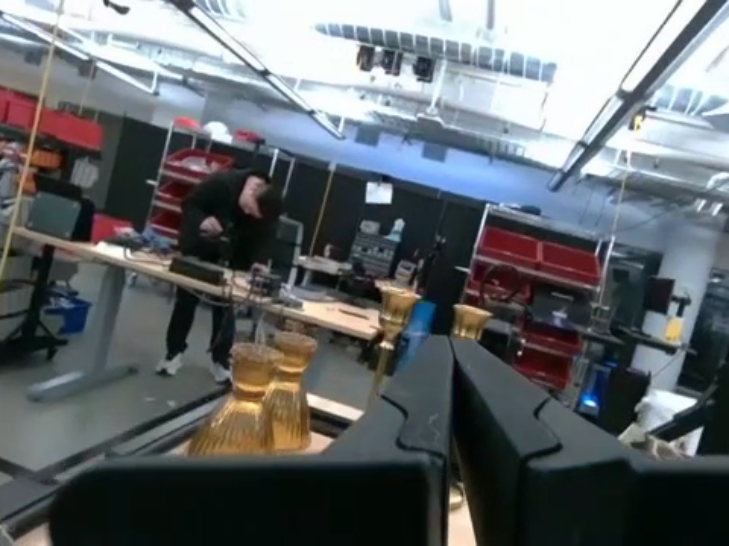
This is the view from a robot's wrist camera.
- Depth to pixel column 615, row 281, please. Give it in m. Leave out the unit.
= 4.47
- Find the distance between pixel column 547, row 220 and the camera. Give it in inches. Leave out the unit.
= 193
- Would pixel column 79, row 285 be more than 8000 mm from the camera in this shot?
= no
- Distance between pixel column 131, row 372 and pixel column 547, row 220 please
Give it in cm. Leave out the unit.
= 392
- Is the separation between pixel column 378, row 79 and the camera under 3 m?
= no
